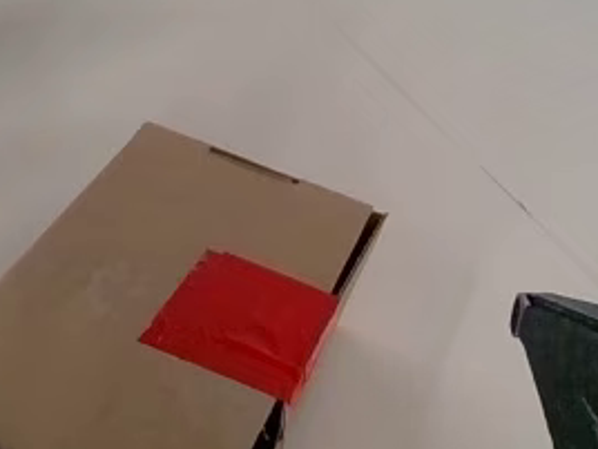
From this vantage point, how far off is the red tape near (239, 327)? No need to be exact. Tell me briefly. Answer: Maybe 25 cm.
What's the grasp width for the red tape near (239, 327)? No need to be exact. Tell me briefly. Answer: Somewhere near 4 cm.
